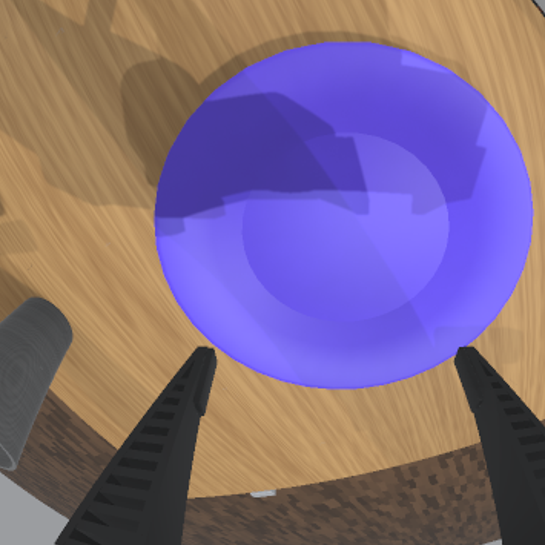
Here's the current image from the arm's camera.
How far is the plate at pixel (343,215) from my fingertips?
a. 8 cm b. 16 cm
a
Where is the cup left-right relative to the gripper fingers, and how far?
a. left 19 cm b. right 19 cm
a
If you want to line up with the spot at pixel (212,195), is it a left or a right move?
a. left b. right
a
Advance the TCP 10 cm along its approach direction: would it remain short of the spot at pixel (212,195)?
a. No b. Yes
a
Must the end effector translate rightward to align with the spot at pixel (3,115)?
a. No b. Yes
a
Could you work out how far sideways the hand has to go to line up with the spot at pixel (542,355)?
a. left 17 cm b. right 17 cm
b
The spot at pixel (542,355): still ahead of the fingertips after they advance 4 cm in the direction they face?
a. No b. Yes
b
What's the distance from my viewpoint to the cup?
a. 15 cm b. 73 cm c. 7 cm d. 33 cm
a
